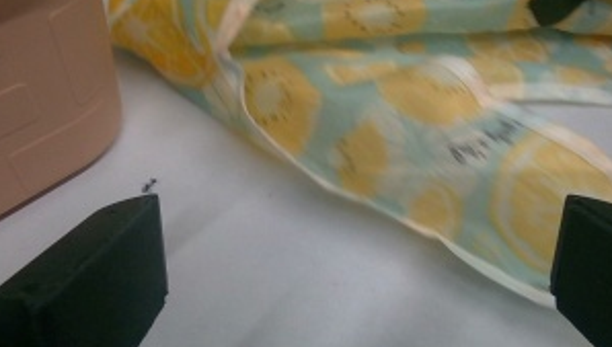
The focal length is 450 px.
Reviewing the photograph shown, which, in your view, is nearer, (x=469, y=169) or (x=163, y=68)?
(x=469, y=169)

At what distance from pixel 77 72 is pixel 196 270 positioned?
0.221 ft

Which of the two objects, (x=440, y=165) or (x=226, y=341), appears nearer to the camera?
(x=226, y=341)

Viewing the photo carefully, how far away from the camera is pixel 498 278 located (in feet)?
0.476

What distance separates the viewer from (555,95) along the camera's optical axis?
0.213 metres

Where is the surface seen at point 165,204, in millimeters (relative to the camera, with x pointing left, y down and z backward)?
(49, 11, -155)

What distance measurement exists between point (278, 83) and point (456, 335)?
0.114 meters

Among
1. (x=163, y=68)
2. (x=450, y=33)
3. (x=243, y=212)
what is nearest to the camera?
(x=243, y=212)

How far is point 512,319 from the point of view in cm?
14.2

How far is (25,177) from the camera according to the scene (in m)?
0.137

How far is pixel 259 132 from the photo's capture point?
0.171 meters

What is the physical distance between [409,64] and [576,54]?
0.108 m

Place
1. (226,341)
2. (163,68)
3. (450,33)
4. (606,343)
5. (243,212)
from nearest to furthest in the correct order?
(606,343), (226,341), (243,212), (163,68), (450,33)

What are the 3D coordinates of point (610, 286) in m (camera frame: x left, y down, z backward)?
(-0.049, 0.018, -0.069)

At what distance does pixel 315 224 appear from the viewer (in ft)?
0.514

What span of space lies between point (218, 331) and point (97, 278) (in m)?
0.067

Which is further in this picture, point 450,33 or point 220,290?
point 450,33

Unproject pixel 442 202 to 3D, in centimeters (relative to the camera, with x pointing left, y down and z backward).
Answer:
(-4.9, 1.0, -15.8)

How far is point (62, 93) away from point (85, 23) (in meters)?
0.021

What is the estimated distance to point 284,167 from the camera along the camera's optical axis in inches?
6.75

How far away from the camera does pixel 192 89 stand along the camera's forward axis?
18.5cm

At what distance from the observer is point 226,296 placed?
0.450ft

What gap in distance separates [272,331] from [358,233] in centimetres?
4.6
